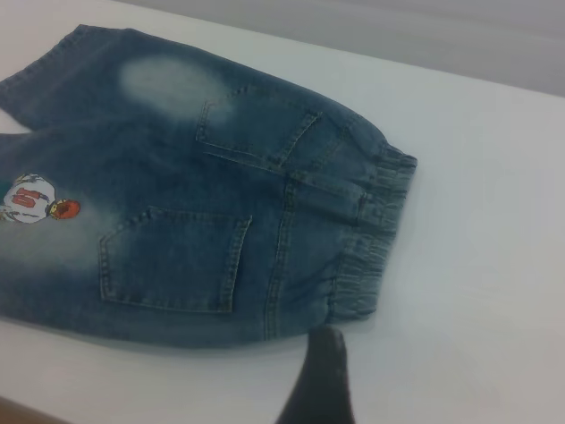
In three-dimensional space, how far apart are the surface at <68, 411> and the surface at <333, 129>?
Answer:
about 41.1 cm
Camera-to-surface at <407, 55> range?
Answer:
about 82.8 cm
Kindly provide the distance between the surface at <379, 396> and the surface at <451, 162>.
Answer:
about 29.8 cm
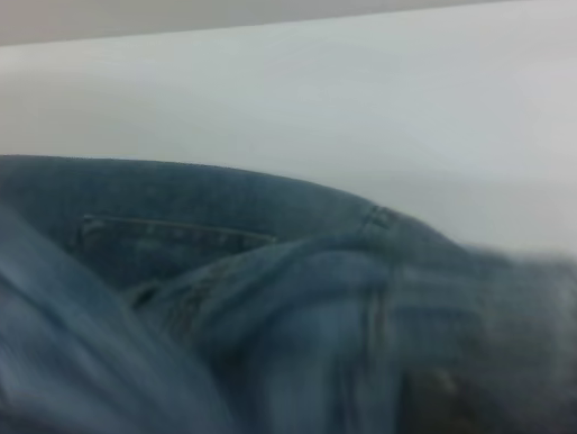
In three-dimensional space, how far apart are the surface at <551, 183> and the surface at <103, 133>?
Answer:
about 25.8 cm
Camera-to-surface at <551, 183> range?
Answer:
about 28.9 cm
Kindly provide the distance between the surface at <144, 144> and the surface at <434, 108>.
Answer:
about 16.9 cm
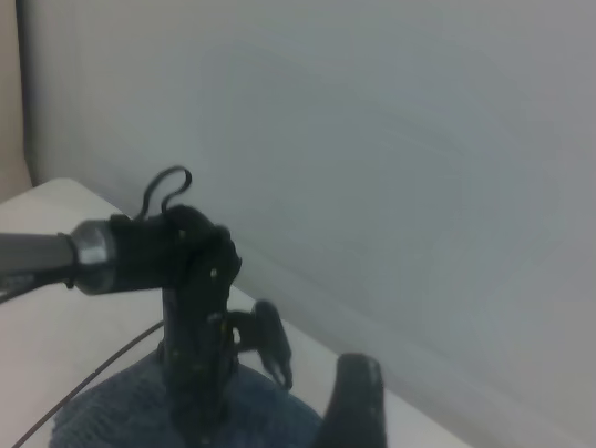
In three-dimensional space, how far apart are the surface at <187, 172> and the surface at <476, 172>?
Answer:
about 44.0 cm
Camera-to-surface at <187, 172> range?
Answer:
about 97.6 cm
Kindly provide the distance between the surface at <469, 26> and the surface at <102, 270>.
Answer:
about 39.7 cm
